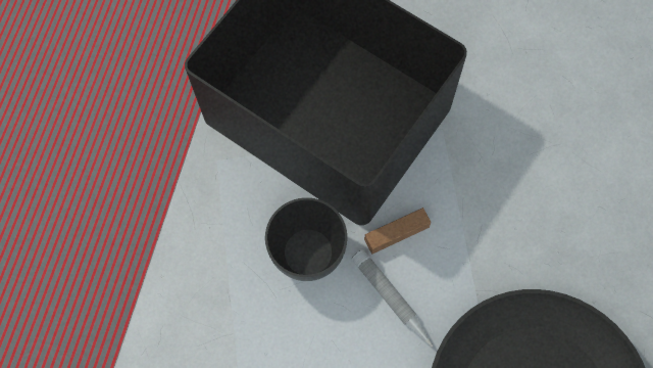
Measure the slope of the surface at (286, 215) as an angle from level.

82°.

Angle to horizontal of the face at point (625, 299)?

0°.

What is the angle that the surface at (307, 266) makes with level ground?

0°.

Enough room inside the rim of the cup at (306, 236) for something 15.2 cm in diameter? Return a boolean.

False

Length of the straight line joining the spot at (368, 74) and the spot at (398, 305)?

30.2 cm.

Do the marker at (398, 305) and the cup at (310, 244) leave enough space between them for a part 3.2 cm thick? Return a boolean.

False

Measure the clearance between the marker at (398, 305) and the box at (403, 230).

0.6 cm.

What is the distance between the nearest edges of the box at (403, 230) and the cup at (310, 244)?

2.8 cm.

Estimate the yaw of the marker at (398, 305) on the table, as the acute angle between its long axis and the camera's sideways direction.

52°.

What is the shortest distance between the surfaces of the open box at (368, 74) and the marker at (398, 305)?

3.3 cm.

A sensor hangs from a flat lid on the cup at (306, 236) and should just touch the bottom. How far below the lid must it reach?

6.6 cm.

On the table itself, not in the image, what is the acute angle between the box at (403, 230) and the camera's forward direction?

67°.

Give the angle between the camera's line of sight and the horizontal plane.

70°.

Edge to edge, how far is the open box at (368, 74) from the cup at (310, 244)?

1.6 cm.

